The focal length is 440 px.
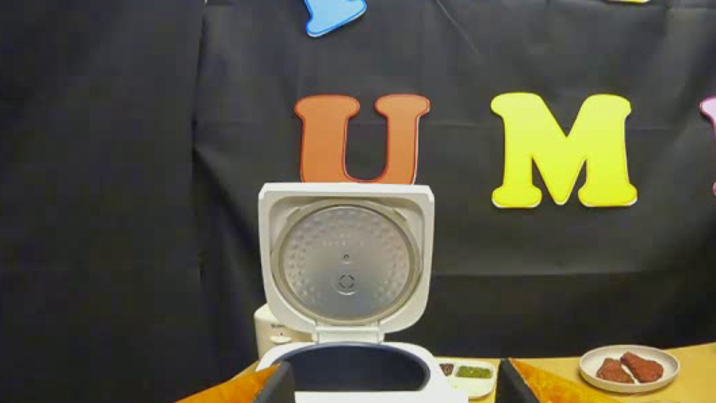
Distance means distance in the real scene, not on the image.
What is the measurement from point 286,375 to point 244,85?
1.03 meters

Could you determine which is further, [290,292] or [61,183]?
[61,183]

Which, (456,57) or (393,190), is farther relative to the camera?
(456,57)

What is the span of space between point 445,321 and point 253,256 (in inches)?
19.64

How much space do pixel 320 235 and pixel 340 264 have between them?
0.173 feet

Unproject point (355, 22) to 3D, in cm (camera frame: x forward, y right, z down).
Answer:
(103.6, -1.8, -52.7)

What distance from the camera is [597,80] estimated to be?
2.954 ft

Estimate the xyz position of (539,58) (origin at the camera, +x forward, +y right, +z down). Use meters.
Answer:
(0.937, 0.439, -0.399)

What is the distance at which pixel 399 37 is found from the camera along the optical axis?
1.01m

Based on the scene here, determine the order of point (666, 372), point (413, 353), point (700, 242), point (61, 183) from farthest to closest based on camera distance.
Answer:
point (700, 242) > point (61, 183) > point (666, 372) > point (413, 353)

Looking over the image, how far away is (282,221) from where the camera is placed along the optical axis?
0.56 m

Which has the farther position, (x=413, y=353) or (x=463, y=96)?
(x=463, y=96)

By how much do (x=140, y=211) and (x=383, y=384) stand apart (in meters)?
0.68

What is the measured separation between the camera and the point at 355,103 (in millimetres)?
1028

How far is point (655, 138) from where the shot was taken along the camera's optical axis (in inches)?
33.65

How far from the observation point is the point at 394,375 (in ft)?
1.76

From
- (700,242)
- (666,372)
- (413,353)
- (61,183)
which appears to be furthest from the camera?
(700,242)

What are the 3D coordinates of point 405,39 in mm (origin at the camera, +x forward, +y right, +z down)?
(1010, 111, -461)

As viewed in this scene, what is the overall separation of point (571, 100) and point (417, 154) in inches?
16.08

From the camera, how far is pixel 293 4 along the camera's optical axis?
1.07m

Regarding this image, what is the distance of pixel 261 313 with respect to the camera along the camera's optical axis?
705 millimetres

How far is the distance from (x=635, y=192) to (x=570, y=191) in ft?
0.55

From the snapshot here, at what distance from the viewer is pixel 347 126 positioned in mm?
1030
